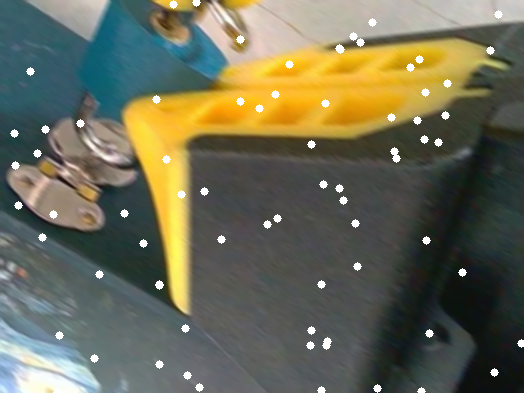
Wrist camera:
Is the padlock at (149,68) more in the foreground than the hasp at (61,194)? Yes.
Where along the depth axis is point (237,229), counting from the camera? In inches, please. It's 2.9 inches away.
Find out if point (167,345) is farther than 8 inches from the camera No.
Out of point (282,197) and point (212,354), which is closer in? Pretty sure it's point (282,197).
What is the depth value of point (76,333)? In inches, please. 5.4 inches.
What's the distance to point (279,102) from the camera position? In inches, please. 3.0 inches, roughly.
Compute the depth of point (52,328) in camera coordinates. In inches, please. About 5.4 inches.
